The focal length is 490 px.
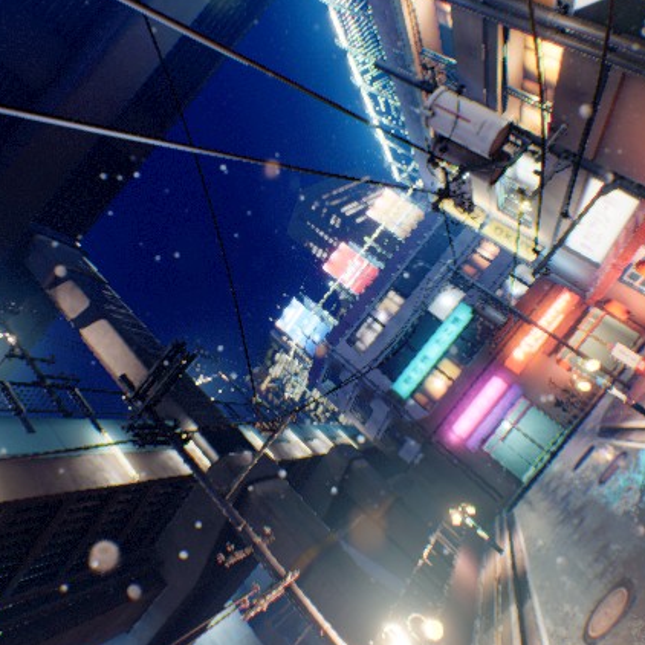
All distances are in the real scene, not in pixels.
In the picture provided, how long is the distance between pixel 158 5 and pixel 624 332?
3394 centimetres

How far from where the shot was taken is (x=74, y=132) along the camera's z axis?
21.3m

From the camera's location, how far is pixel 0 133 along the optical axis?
67.4 ft

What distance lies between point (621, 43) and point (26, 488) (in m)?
15.3

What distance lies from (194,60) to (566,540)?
2714cm

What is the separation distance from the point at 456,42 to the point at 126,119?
18.4m

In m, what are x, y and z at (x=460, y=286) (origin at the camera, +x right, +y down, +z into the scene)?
(9.83, -2.77, 35.53)

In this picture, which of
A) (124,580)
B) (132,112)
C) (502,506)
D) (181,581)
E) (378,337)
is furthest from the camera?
(378,337)

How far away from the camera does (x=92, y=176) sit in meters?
25.5

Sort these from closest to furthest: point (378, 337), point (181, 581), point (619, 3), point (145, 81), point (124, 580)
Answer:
1. point (619, 3)
2. point (124, 580)
3. point (181, 581)
4. point (145, 81)
5. point (378, 337)

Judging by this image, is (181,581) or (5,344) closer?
(181,581)

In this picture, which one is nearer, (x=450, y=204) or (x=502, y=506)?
(x=450, y=204)

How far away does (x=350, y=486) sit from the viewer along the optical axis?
3027 centimetres

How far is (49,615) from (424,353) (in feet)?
86.2

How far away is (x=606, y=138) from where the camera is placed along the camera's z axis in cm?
1271

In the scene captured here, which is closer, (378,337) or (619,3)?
(619,3)

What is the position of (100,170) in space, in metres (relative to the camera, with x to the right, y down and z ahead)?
(-12.28, -8.44, 25.62)

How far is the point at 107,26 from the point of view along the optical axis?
20.1 meters

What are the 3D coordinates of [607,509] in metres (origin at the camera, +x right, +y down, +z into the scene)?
(7.45, 4.82, 13.86)

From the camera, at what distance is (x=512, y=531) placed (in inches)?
950

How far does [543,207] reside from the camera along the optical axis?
18.0m

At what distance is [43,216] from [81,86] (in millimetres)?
7879

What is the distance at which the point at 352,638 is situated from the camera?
16.0m
